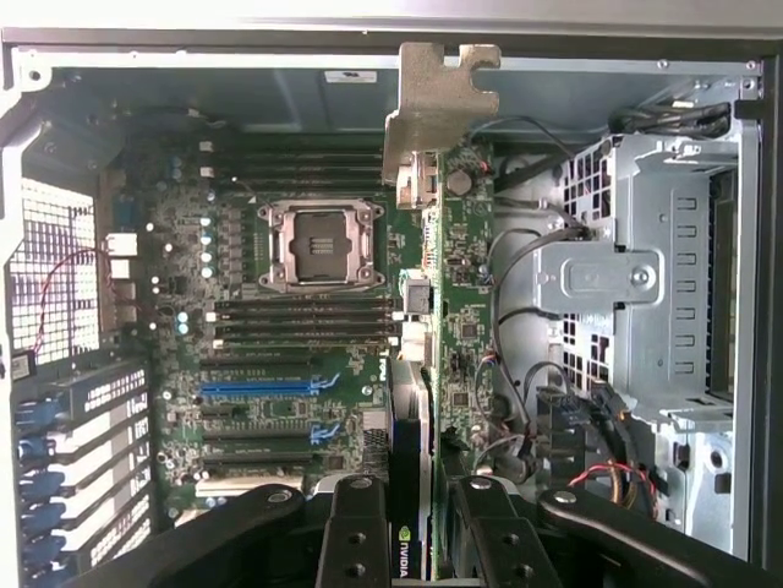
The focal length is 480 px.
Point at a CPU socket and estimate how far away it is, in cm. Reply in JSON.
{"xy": [319, 238], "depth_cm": 39.5}
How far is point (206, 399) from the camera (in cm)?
39.9
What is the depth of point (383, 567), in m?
0.074
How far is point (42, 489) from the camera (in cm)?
27.7
